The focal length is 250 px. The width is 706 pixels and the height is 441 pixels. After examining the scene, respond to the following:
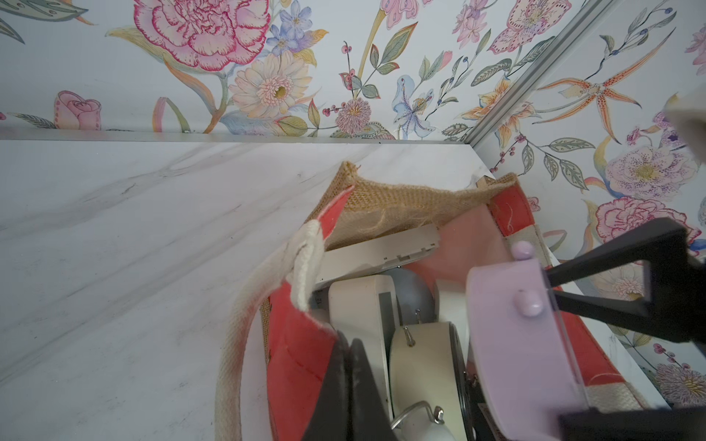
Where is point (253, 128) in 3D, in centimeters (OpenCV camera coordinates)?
(-18.1, -15.1, 46.4)

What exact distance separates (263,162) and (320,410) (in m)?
0.412

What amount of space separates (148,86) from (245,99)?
129 millimetres

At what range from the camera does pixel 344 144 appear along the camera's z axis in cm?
53.9

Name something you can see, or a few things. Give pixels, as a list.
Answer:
- white looped handle (237, 343)
- round lilac plastic alarm clock (511, 343)

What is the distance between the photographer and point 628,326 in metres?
0.147

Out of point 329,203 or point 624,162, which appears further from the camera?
point 624,162

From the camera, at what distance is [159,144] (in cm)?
36.7

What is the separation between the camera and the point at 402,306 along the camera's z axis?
0.741ft

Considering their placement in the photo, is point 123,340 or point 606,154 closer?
point 123,340

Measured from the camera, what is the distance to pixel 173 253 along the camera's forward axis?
0.985ft

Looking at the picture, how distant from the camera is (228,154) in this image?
0.408 m

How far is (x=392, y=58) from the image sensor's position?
0.480 meters

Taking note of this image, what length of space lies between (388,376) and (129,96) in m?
0.460

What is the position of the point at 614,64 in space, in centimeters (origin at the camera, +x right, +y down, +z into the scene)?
(58.8, -31.3, 54.6)

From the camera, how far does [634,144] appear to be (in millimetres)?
536

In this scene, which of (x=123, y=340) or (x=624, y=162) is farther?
(x=624, y=162)

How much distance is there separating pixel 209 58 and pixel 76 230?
258mm
